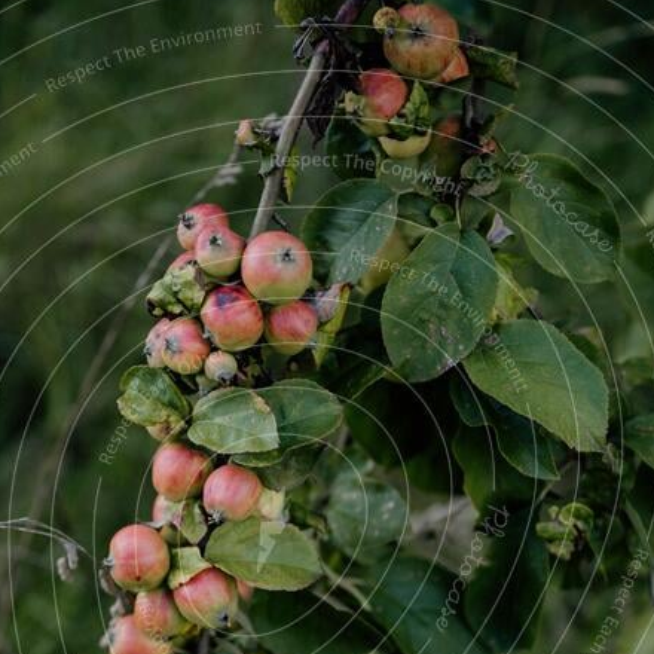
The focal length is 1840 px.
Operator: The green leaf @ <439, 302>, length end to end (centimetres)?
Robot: 8.1 cm.
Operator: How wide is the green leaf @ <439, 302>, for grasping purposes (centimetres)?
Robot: About 5.3 cm across.
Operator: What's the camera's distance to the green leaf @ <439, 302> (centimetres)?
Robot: I'd estimate 93.5 cm.
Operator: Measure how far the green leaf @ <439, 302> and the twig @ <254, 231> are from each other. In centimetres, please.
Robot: The distance is about 10.1 cm.
